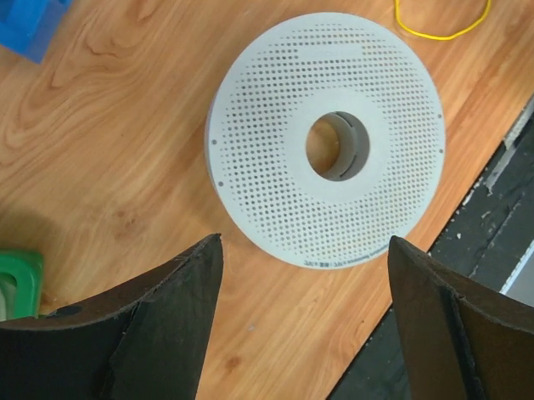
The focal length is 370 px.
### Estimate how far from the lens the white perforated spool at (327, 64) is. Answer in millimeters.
Roughly 276 millimeters

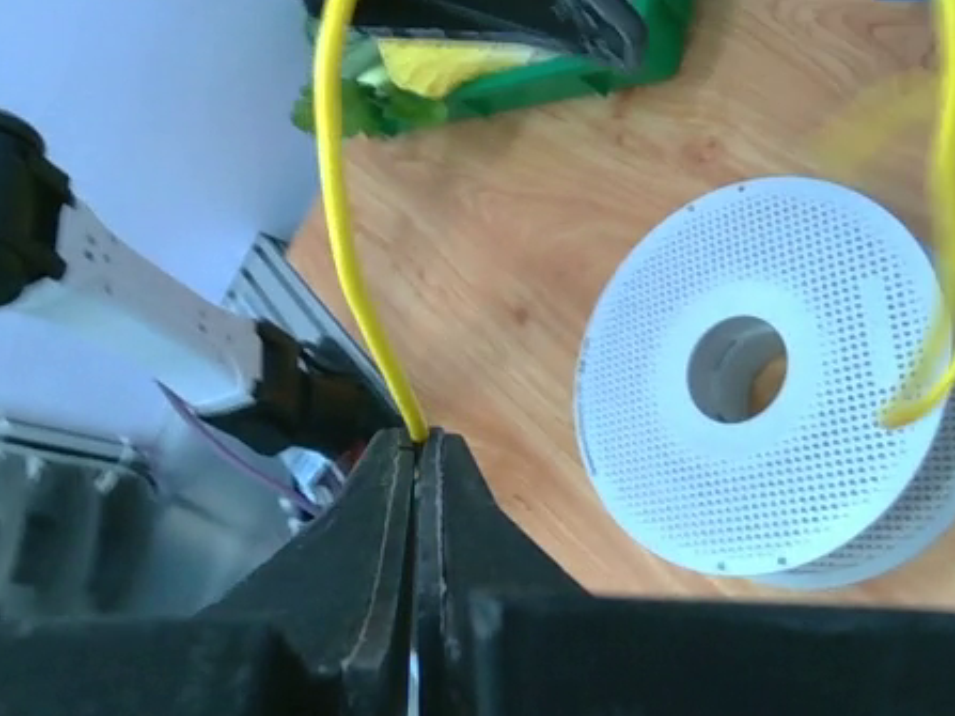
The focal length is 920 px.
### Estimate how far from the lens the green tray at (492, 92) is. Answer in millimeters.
Roughly 674 millimeters

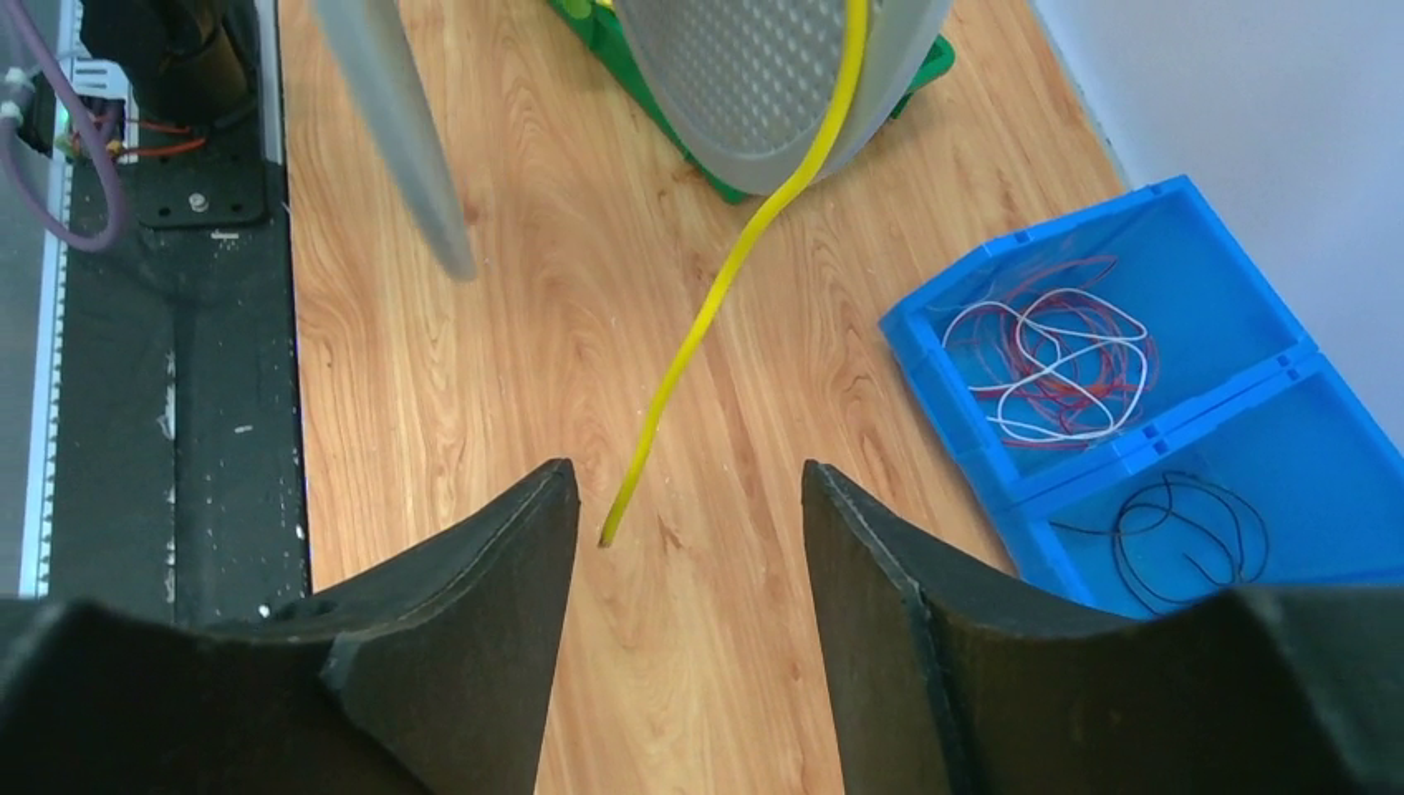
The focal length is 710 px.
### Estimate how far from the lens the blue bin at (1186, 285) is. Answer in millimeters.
Roughly 527 millimeters

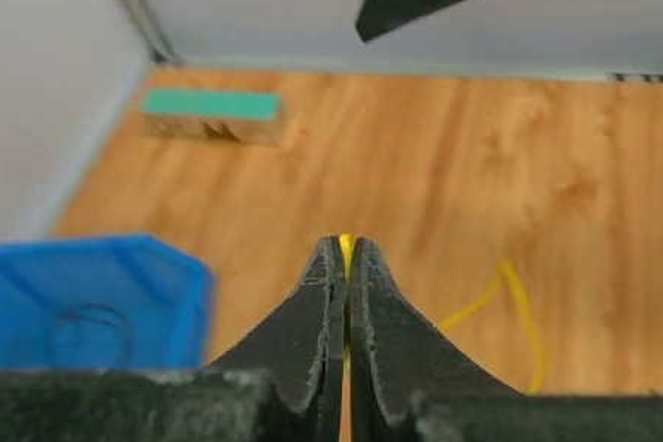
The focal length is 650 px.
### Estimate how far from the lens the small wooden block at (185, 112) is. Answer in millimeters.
Roughly 787 millimeters

